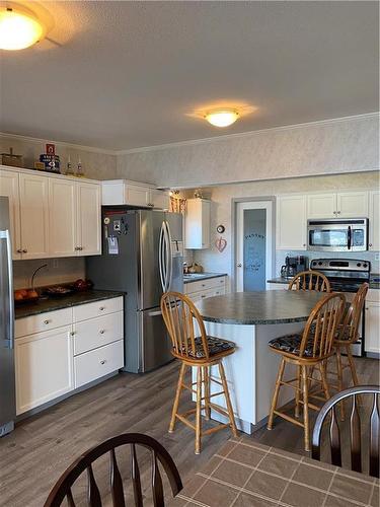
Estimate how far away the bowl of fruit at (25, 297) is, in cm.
350.0
